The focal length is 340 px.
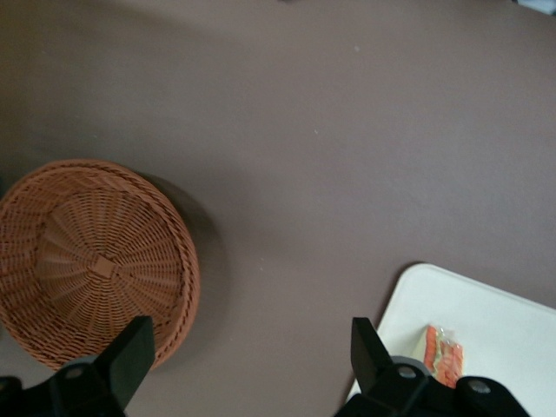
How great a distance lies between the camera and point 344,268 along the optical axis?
0.454 metres

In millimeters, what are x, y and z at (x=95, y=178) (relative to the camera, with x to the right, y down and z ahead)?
(-237, -44, 428)

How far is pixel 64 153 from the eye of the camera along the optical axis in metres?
0.465

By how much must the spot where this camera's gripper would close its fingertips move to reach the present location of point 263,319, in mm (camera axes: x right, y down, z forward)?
(-11, 97, 309)

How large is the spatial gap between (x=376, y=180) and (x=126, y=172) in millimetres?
310

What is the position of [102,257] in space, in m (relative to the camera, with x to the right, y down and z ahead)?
(-0.244, 0.061, 0.459)

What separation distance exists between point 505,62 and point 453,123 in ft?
0.296

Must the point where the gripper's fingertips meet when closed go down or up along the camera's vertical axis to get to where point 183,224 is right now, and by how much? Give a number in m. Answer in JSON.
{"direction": "up", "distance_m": 0.039}

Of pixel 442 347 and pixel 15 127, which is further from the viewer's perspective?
pixel 15 127

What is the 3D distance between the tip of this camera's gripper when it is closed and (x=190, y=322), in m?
0.288

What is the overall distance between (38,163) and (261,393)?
1.495 feet

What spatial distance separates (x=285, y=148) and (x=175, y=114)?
15.4 centimetres

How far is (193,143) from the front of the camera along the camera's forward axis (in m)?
0.449

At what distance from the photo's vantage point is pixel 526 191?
422mm

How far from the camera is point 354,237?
17.61 inches

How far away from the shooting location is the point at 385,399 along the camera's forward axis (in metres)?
0.088

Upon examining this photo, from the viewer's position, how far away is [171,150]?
45.2 cm

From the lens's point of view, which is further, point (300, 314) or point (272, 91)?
point (300, 314)

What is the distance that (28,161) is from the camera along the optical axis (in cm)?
47.1

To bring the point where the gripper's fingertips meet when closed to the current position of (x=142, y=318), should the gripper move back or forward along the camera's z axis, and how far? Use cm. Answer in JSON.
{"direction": "back", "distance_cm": 2.3}

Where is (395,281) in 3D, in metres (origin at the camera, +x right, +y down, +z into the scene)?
(0.154, 0.091, 0.450)

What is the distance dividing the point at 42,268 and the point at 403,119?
53.4 centimetres

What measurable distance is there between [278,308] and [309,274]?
0.218 ft

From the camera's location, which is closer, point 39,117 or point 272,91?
point 272,91

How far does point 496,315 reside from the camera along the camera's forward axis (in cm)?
44.3
